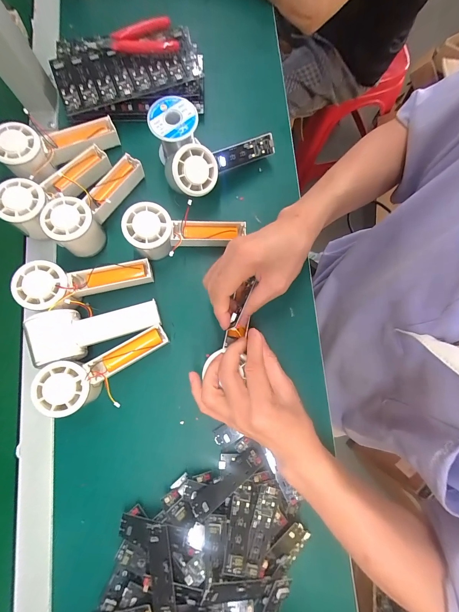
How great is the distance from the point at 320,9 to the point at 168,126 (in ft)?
1.216

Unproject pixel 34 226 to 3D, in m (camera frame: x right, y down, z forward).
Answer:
(-0.245, -0.100, 0.340)

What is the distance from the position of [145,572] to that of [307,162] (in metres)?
1.203

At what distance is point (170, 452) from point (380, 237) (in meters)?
0.366

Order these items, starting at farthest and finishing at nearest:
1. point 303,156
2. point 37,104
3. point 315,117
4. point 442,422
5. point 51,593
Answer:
point 303,156 → point 315,117 → point 37,104 → point 51,593 → point 442,422

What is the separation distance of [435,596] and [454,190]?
0.358 metres

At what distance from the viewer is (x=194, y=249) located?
373 millimetres

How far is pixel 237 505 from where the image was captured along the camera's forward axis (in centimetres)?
30.3

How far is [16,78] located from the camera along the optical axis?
0.356m

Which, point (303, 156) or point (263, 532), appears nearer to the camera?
point (263, 532)

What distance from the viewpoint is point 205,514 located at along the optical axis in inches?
11.60

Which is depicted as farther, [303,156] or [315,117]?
[303,156]

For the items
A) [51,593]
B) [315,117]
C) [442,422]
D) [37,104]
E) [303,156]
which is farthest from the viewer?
[303,156]

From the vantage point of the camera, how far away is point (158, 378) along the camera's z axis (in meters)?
0.346

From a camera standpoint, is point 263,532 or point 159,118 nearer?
point 263,532

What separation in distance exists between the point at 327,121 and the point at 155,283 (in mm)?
866

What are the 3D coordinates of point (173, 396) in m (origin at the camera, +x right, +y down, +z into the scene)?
(-0.071, 0.116, 0.346)

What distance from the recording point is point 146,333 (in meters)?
0.333

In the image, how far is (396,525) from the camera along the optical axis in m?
0.256

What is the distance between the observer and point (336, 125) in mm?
891

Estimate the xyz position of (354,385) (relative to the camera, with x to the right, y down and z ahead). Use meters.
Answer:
(0.184, 0.117, 0.400)

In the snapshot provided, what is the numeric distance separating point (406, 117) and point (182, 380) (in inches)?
16.17

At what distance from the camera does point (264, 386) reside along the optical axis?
0.254m
